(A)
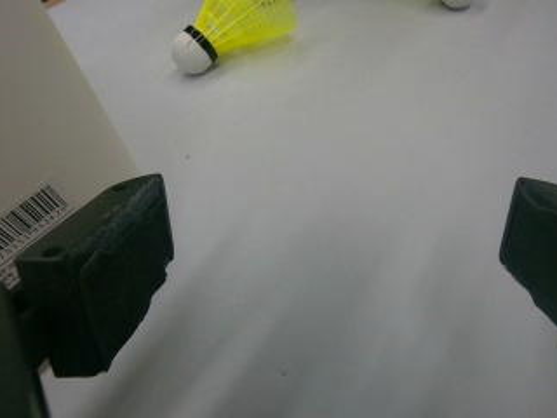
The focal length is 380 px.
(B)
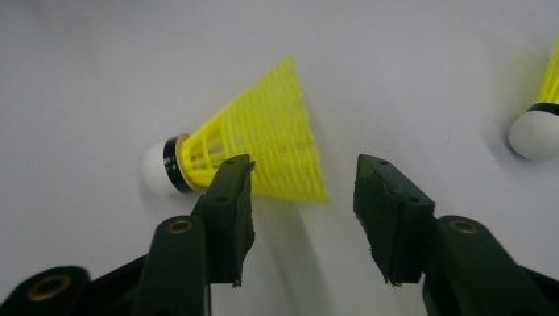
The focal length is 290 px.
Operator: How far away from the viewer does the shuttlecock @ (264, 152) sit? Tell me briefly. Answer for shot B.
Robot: The shuttlecock @ (264, 152) lies at roughly 11.5 cm from the camera.
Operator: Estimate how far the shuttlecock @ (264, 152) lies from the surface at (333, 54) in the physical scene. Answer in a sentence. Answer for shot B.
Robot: The segment joining the surface at (333, 54) and the shuttlecock @ (264, 152) has a length of 9.4 cm.
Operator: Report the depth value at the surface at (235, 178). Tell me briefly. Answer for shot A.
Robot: The surface at (235, 178) sits 18.7 cm from the camera.
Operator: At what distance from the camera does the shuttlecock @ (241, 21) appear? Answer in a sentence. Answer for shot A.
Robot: The camera's distance to the shuttlecock @ (241, 21) comes out to 25.0 cm.
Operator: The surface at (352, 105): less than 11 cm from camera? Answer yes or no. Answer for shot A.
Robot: no
